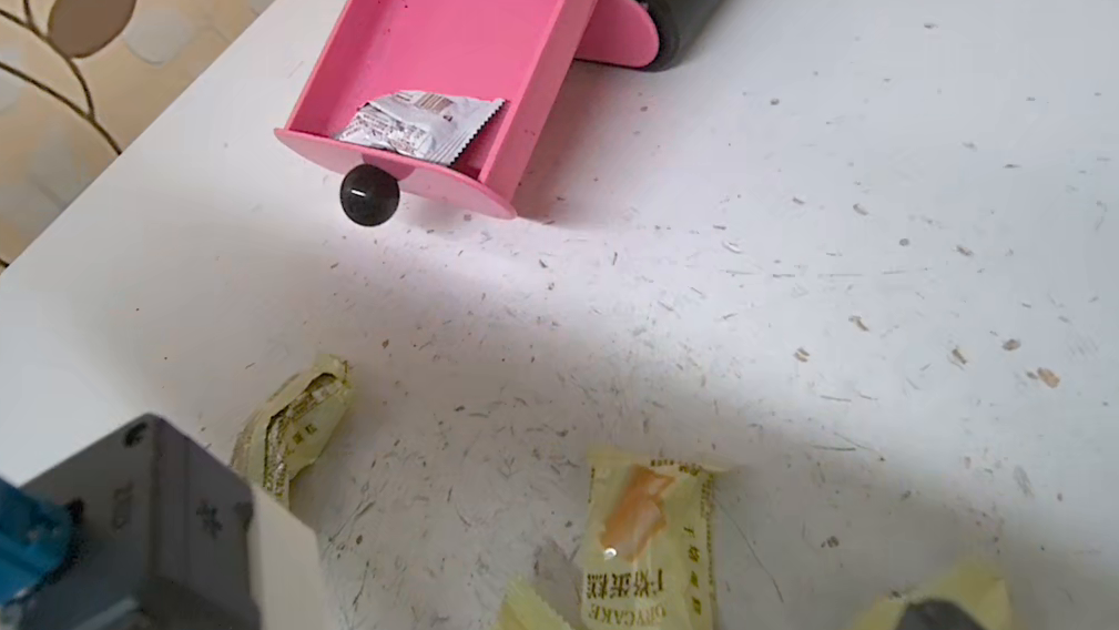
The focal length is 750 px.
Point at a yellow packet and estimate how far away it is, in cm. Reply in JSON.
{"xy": [649, 596], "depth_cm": 23.9}
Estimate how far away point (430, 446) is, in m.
0.332
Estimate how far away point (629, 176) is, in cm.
38.5
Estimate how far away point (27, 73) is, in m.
0.660
